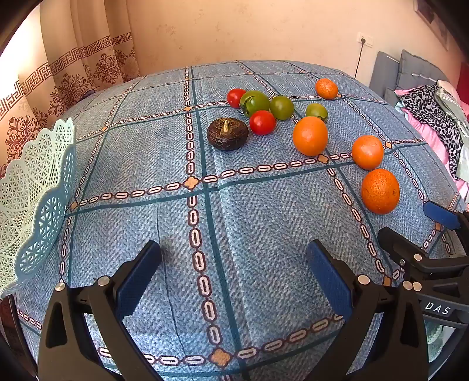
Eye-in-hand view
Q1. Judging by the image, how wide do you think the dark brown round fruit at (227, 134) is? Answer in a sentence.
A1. Width-wise, the dark brown round fruit at (227, 134) comes in at 38 mm.

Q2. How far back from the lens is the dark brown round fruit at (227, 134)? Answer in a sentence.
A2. The dark brown round fruit at (227, 134) appears at a camera distance of 152 mm.

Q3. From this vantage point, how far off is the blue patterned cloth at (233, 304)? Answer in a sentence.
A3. By my estimate, the blue patterned cloth at (233, 304) is 90 mm from the camera.

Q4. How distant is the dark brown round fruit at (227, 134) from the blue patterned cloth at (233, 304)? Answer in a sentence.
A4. Taking depth into account, the blue patterned cloth at (233, 304) and the dark brown round fruit at (227, 134) are 131 mm apart.

